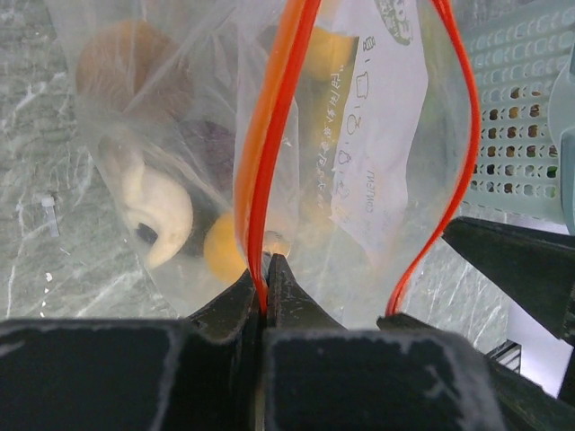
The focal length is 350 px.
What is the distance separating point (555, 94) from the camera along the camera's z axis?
1.162 ft

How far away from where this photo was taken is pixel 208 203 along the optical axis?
32.3 cm

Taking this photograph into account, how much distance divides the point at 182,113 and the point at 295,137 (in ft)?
0.380

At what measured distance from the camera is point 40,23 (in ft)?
0.808

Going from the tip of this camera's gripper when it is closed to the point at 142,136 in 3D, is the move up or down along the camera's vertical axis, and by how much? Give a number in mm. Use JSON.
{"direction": "up", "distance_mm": 87}

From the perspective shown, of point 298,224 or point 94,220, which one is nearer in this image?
point 94,220

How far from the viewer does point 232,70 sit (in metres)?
0.326

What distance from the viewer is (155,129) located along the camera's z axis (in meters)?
0.300

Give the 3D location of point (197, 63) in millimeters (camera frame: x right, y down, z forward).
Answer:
(-79, -137, 309)

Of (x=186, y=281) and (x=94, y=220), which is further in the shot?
(x=186, y=281)

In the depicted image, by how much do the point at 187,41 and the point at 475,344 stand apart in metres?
0.658

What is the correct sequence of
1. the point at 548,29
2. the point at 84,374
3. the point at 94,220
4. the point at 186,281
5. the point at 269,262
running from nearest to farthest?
the point at 84,374
the point at 269,262
the point at 94,220
the point at 186,281
the point at 548,29

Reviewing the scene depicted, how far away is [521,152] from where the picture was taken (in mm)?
399

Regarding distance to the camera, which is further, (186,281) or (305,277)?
(305,277)

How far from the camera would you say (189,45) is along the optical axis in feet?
0.994

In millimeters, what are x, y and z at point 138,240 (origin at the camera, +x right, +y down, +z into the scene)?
(-127, 19, 301)

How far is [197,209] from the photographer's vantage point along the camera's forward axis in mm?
316

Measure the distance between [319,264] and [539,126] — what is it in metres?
0.283

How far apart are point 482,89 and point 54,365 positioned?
51.0 cm

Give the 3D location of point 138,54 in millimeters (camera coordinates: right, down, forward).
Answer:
(-120, -133, 284)

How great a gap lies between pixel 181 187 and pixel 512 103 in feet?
1.242

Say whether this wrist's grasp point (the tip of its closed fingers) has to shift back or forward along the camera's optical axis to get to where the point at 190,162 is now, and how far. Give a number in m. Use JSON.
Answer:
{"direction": "forward", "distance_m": 0.166}

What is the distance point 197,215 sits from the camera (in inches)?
12.43

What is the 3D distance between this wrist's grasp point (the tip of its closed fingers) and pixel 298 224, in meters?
0.247

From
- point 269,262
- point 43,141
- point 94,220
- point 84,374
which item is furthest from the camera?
point 94,220

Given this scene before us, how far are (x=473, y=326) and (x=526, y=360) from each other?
222 millimetres

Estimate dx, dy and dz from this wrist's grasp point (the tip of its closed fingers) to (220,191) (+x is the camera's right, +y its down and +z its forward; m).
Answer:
(-0.063, -0.043, 0.180)
